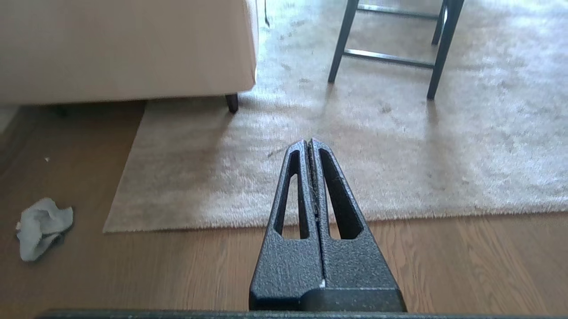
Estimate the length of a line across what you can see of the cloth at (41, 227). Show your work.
Physical size ≈ 10.7 cm
Edge pixels: (24, 210), (53, 240)
Size in pixels = √((53 − 24)² + (240 − 210)²) = 42 px
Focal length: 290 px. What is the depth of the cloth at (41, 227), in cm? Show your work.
Distance = focal length × physical size ÷ size in pixels = 290 × 10.7 ÷ 42 = 73.9 cm
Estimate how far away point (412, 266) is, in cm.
70.8
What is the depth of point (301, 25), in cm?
135.2
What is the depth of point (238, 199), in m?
0.83
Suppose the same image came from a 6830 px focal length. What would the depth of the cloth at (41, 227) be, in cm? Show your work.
Distance = focal length × physical size ÷ size in pixels = 6830 × 10.7 ÷ 42 = 1740.0 cm
